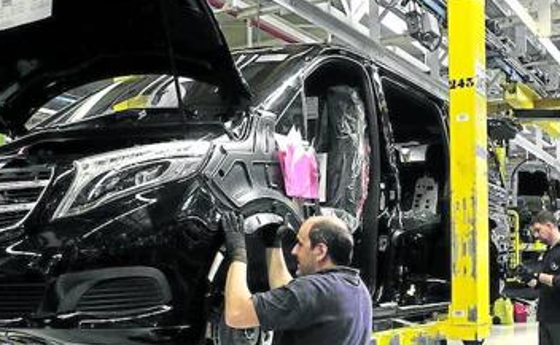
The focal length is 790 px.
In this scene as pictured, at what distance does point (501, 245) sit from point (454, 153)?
1985 millimetres

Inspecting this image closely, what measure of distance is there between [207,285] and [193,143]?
0.52 m

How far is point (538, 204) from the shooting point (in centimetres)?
954

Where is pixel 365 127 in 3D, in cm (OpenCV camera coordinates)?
(46, -24, 424)

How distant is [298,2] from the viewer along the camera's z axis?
6.94m

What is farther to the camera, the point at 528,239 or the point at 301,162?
the point at 528,239

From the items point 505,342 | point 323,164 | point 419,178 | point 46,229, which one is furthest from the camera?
point 505,342

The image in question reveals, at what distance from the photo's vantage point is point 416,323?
196 inches

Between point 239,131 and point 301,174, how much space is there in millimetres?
374

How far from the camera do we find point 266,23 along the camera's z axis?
303 inches

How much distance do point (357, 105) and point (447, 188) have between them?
1.64m

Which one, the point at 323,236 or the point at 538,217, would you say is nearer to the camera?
the point at 323,236

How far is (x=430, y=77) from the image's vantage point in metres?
8.83

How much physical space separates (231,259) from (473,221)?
2.56 metres

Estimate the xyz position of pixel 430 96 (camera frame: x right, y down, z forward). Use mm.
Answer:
(1046, -530, 5473)

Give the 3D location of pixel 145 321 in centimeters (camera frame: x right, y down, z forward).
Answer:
(-43, 48, 253)

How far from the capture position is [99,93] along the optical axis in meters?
3.98

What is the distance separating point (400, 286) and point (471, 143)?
1.00 meters

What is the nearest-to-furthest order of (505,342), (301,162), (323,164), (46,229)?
(46,229) → (301,162) → (323,164) → (505,342)

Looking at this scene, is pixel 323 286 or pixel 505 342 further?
pixel 505 342

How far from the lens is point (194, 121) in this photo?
3.01 metres

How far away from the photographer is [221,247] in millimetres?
2697

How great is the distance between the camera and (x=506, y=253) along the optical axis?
6983 mm
